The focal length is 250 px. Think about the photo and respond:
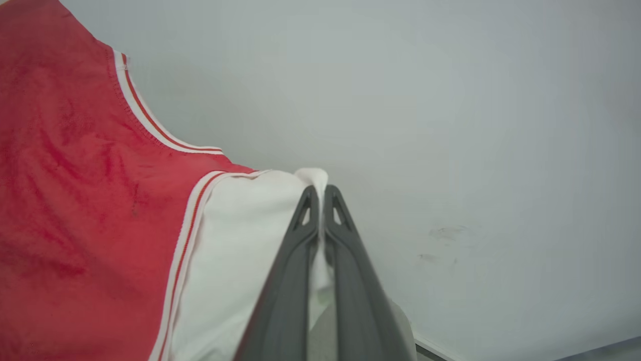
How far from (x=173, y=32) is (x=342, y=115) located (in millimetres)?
374

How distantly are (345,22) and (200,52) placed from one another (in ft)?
0.958

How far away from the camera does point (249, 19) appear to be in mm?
429

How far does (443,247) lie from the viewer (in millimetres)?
600

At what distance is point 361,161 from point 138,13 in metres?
0.543

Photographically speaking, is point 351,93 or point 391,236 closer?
point 351,93

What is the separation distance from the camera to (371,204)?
1.908 feet

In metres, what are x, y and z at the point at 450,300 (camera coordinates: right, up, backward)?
(0.368, -0.341, -0.695)

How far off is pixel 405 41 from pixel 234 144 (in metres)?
0.414

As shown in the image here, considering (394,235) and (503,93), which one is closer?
(503,93)

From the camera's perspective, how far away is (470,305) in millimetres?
668

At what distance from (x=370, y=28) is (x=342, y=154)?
237 mm

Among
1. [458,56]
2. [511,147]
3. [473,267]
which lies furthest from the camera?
[473,267]

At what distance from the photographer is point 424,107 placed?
1.452 feet

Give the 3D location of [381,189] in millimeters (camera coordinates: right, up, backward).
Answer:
(136, -20, -554)

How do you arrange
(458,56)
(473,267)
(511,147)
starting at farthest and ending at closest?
(473,267) → (511,147) → (458,56)

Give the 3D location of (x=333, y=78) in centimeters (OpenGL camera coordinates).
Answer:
(2.4, 18.9, -45.1)

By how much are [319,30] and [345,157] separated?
0.245 meters

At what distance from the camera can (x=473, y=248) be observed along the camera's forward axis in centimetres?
58.1

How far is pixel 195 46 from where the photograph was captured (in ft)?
1.563

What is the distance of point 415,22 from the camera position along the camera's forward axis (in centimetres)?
38.0

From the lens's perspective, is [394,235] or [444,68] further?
[394,235]

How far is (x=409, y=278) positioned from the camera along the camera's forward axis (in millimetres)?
687
